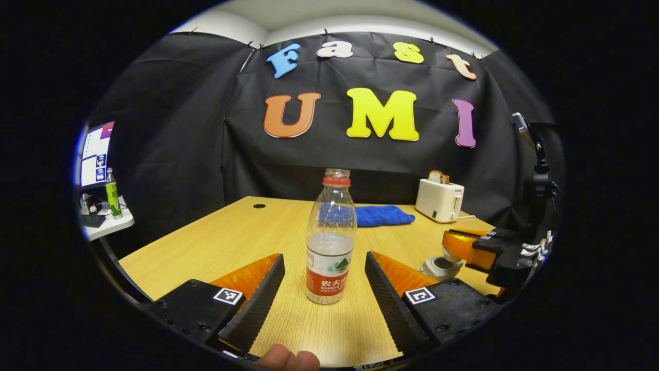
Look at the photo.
Please work out how wide the bottle near (332,218) is.
Answer:
about 2.0 inches
In this picture, how far from the camera is the bottle near (332,218)?
Answer:
about 6.2 inches
